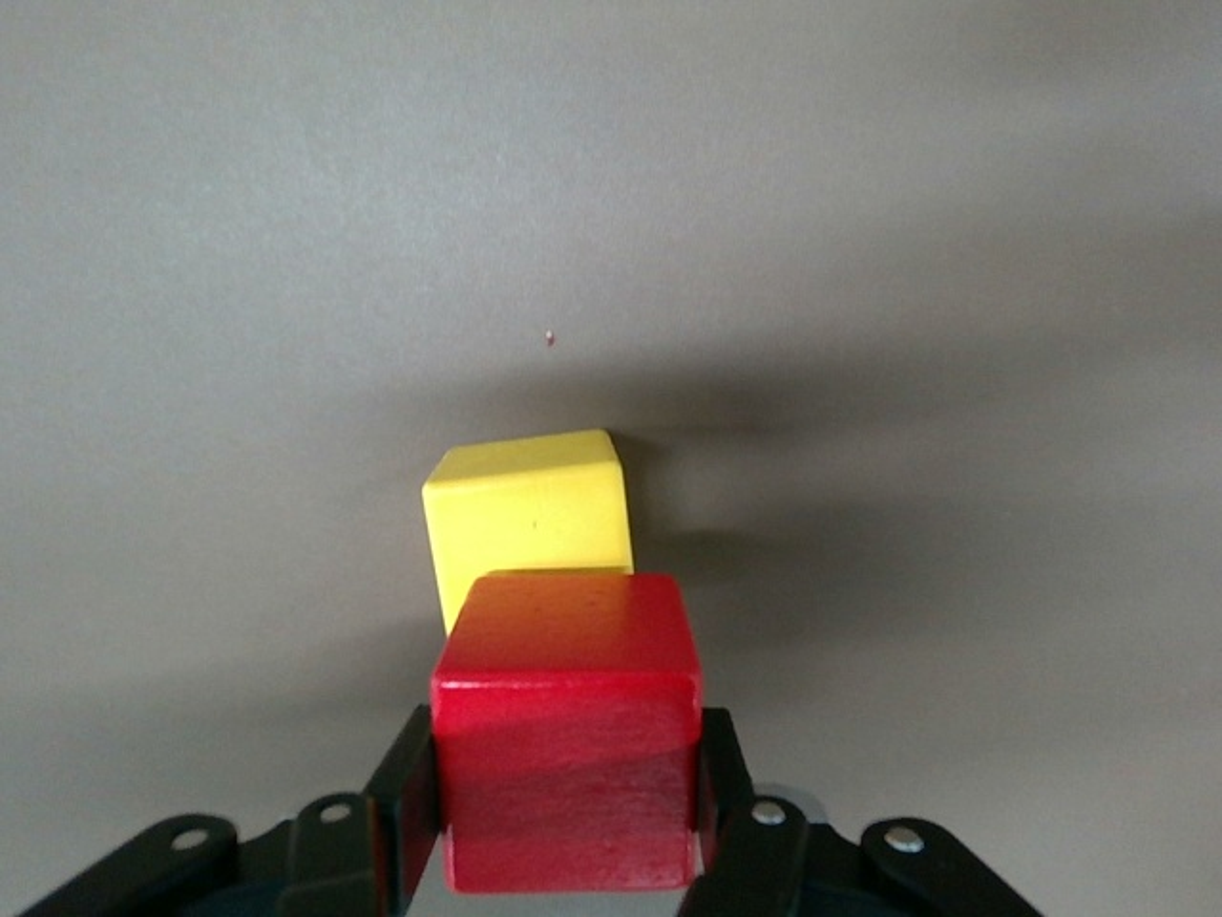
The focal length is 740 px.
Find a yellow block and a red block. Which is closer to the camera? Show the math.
Yellow block: pixel (516, 505), depth ≈ 19.2 cm
Red block: pixel (566, 679), depth ≈ 14.1 cm
Depths: 14.1 < 19.2
Closer: red block
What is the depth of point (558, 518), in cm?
19.3
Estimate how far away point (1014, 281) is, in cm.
23.1
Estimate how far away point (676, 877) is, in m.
0.148
